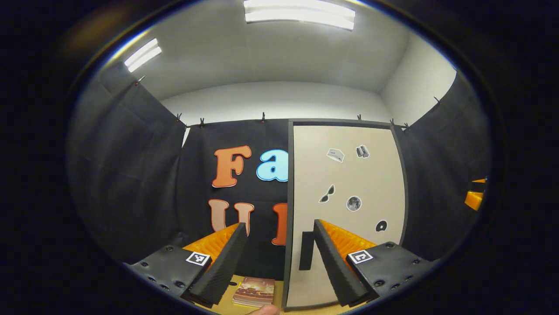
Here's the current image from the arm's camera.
Query: Which object, pixel (165, 160) or pixel (296, 71), has more distance to the camera?
Result: pixel (296, 71)
Query: Less than 1000 millimetres from the camera: is that where pixel (254, 215) is? Yes or no?
Result: yes
Query: Of pixel (236, 124) and pixel (328, 158), which is a longer way from the camera?
Result: pixel (236, 124)
Query: Report the depth value at pixel (217, 95). Give it in mm. Just the number.
Result: 1571
